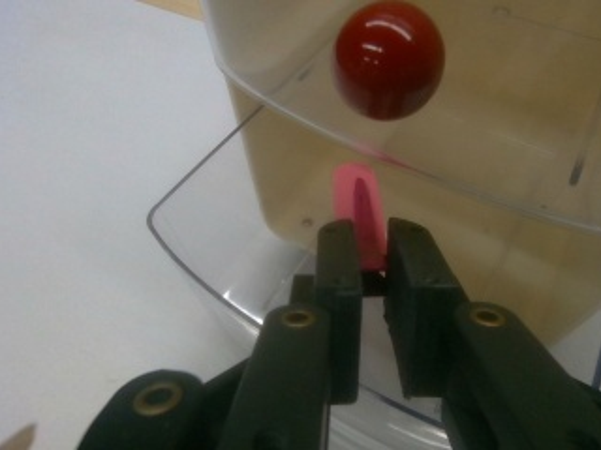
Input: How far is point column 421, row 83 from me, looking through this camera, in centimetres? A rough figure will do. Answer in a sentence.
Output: In this image, the depth of point column 421, row 83 is roughly 6 centimetres.
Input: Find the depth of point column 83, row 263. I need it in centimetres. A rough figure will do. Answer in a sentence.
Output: The distance between the lens and point column 83, row 263 is 21 centimetres.
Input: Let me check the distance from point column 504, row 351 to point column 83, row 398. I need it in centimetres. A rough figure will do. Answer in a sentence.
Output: The segment joining point column 504, row 351 and point column 83, row 398 has a length of 18 centimetres.
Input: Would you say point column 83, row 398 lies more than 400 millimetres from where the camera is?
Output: No.
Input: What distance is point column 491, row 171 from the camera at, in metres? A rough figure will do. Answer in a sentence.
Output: The z-distance from the camera to point column 491, row 171 is 0.20 metres.
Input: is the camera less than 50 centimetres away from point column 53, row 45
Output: Yes.
